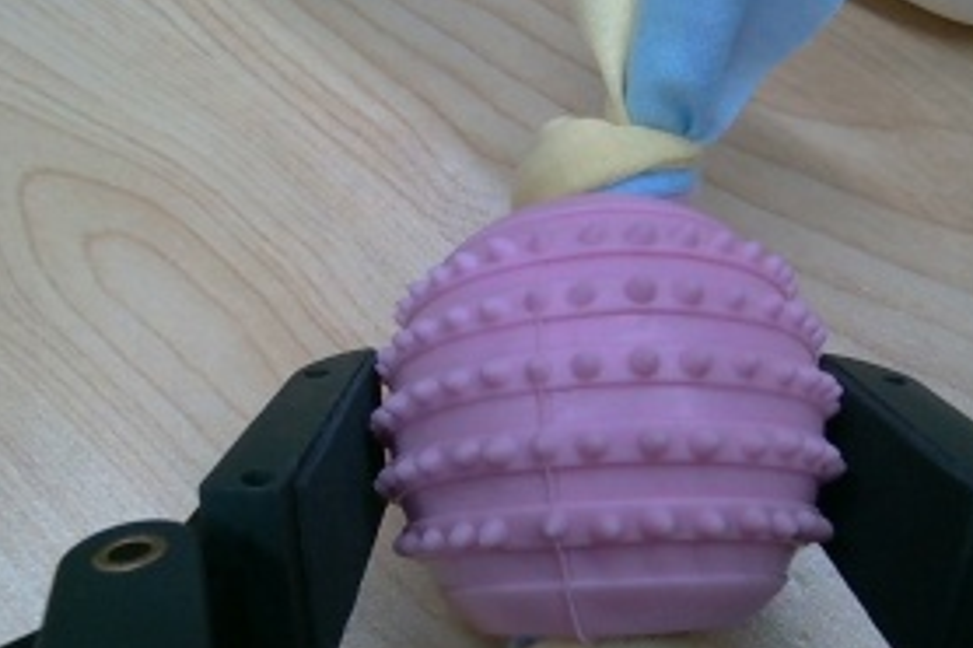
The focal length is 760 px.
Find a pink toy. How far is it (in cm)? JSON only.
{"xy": [614, 401], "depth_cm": 6.9}
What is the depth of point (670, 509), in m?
0.068
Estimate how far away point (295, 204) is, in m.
0.147
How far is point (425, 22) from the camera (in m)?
0.163
